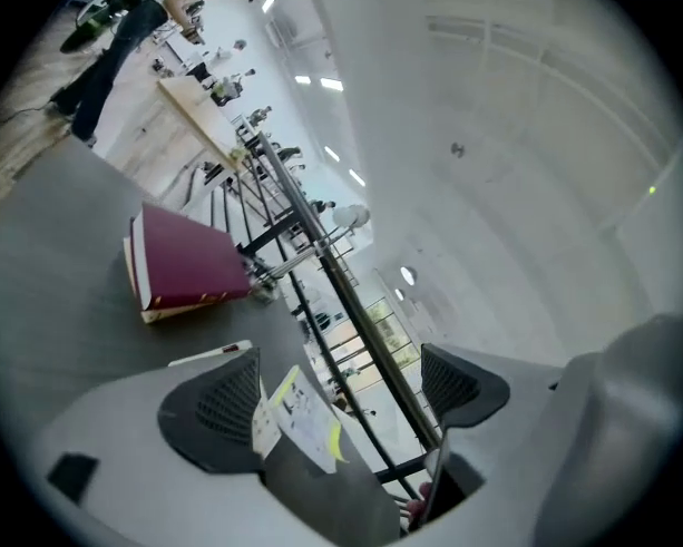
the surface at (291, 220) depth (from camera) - 37 in
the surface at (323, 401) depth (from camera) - 19 in
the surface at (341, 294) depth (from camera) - 29 in
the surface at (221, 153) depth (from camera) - 31 in
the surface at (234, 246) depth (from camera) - 14 in
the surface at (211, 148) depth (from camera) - 29 in
